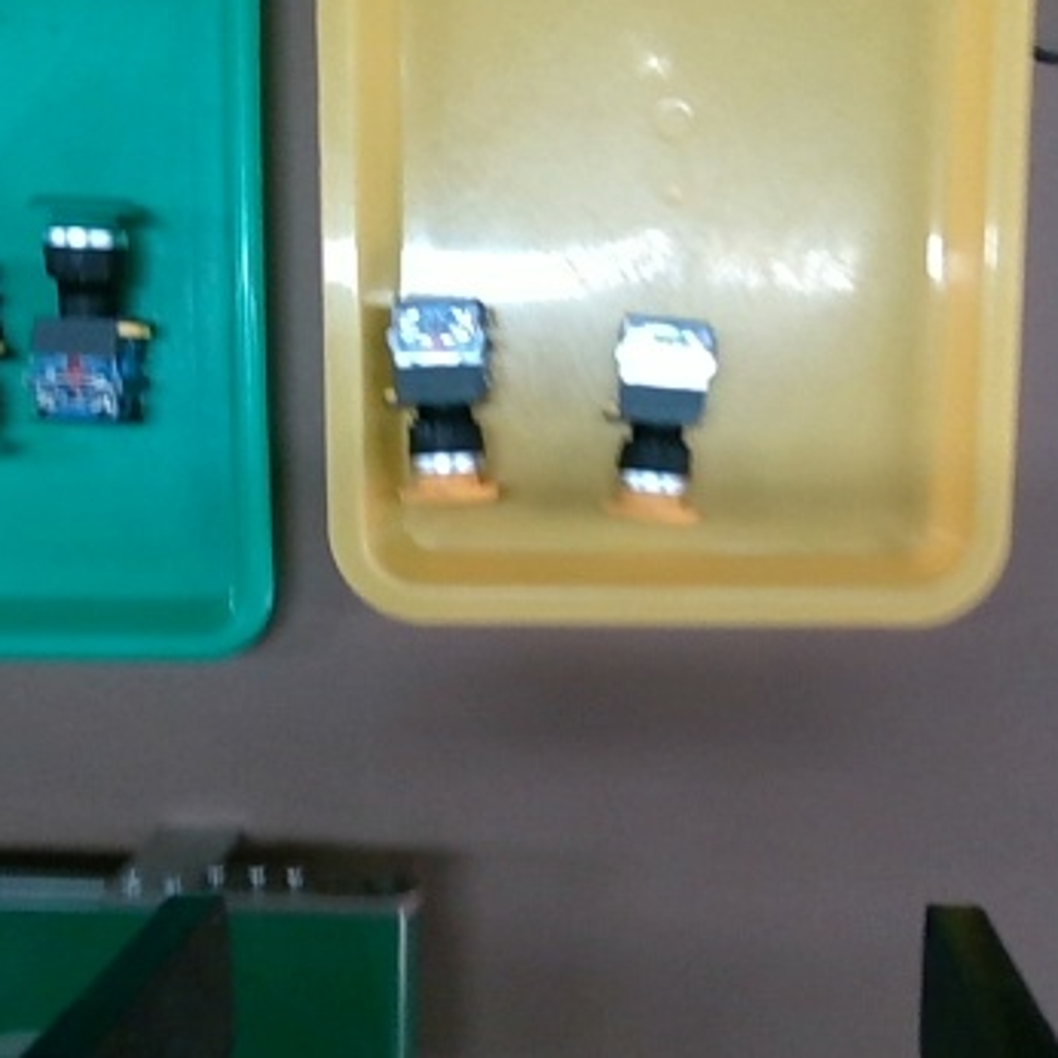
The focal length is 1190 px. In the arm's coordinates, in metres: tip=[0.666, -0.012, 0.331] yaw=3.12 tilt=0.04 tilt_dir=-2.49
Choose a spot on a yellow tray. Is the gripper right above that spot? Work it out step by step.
Yellow tray: at (674, 32)
Going straight down, the gripper lands at: (605, 585)
Error right in the picture ≈ 0.030 m
Error up in the picture ≈ 0.217 m
Picture right, in the arm's axes = (cos(yaw), sin(yaw)) = (cos(3.12), sin(3.12)) = (-1.000, 0.022)
Picture up, in the arm's axes = (-sin(yaw), cos(yaw)) = (-0.022, -1.000)
Move = error right × picture right + error up × picture up = 0.030 × (-1.000, 0.022) + 0.217 × (-0.022, -1.000) = (-0.035, -0.216) m
Goal = tip + move = (0.666, -0.012) + (-0.035, -0.216) = (0.631, -0.228) m
Length of the move = √((-0.035)² + (-0.216)²) = 0.219 m
Lined up (within 0.02 m)? 0.219 ≥ 0.02, so no
